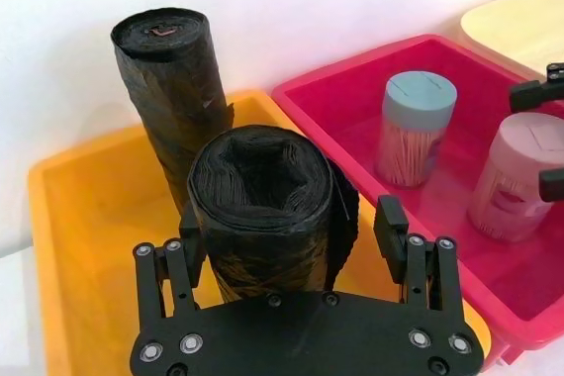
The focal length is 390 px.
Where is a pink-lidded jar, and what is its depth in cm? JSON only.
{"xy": [533, 142], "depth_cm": 23.7}
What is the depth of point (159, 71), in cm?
17.9
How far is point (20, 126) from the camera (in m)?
0.24
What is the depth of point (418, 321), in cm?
10.9
